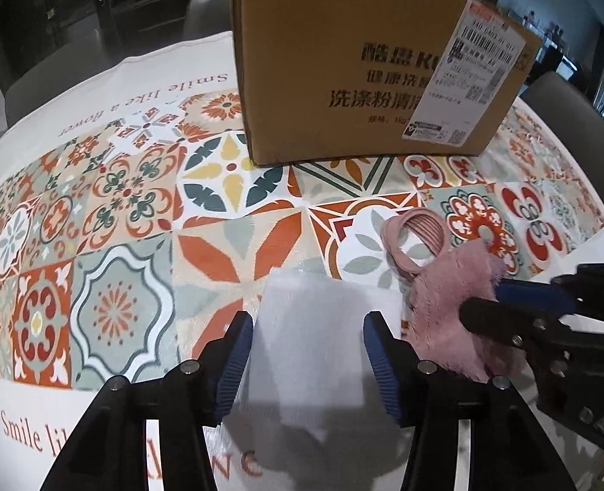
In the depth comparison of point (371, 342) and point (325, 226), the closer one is point (371, 342).
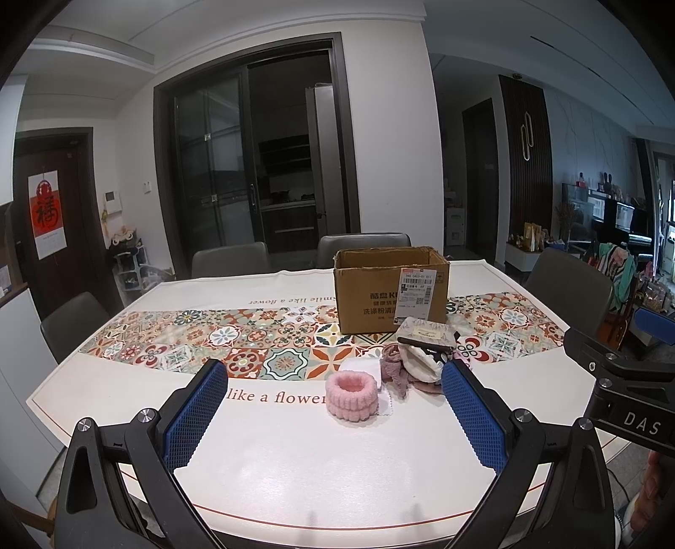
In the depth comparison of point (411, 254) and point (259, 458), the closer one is point (259, 458).
